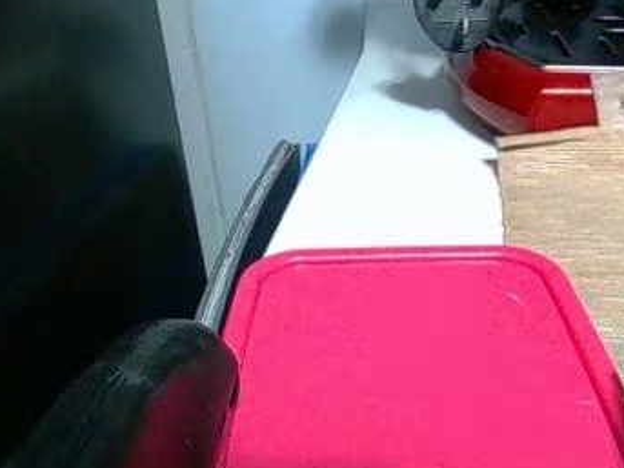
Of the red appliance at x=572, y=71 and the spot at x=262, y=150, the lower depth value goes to the red appliance at x=572, y=71.
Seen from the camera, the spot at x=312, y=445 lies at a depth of 9.7 centimeters.
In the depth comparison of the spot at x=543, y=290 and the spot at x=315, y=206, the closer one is the spot at x=543, y=290.
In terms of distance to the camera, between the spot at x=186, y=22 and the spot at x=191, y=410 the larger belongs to the spot at x=186, y=22.
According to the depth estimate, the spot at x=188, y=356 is 8.6 centimeters from the camera.
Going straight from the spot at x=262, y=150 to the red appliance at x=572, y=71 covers 31.4 centimeters.
